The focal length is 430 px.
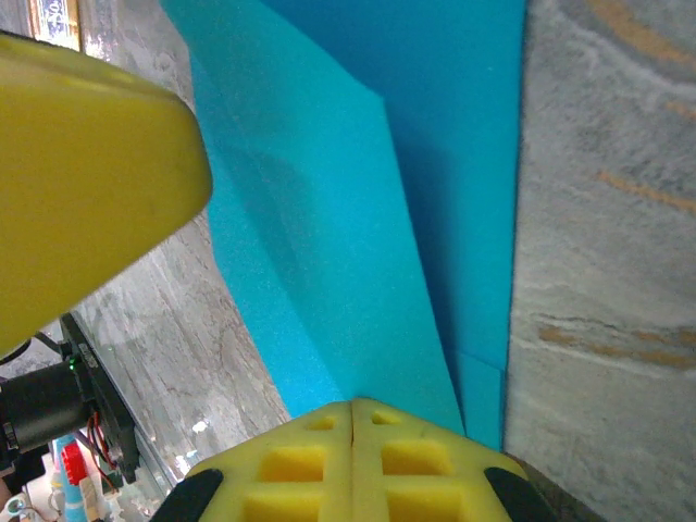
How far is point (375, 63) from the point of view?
6.7 cm

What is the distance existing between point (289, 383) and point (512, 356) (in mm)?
68

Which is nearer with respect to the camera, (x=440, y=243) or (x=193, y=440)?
(x=440, y=243)

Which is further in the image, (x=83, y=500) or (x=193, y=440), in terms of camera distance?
(x=83, y=500)

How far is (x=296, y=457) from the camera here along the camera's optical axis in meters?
0.072

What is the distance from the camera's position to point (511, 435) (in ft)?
0.221

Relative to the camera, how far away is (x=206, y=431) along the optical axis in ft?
0.605

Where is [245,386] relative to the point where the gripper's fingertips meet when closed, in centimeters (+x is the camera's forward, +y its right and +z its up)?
(4.8, -3.6, -0.6)

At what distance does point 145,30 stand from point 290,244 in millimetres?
97

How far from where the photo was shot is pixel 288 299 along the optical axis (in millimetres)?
106

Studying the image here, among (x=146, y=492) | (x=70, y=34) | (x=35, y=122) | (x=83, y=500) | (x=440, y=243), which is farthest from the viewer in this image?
(x=83, y=500)

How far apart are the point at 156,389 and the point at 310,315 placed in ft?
0.583

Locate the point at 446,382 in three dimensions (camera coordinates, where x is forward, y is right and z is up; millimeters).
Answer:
(72, 16, -21)

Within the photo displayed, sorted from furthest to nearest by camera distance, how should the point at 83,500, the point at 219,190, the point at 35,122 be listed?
the point at 83,500 > the point at 219,190 > the point at 35,122

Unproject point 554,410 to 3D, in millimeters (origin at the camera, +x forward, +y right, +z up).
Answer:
(61, 30, -22)

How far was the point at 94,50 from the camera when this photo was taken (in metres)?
0.181

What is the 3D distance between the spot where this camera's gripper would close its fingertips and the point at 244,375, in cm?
5.9

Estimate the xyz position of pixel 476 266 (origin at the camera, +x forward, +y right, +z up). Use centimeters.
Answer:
(6.3, 1.9, -0.1)

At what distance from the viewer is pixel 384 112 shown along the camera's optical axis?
6.8cm

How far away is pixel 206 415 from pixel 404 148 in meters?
0.157

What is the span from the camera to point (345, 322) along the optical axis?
9.0cm

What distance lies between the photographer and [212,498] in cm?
5.7

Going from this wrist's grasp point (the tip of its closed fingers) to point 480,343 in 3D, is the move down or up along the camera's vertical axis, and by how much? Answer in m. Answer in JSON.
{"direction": "up", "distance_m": 0.023}

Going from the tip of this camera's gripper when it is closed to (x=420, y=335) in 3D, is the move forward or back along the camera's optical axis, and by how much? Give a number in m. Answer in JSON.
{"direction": "back", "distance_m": 0.020}

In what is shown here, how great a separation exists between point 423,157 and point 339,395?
0.195 feet

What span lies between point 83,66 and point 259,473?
0.066m
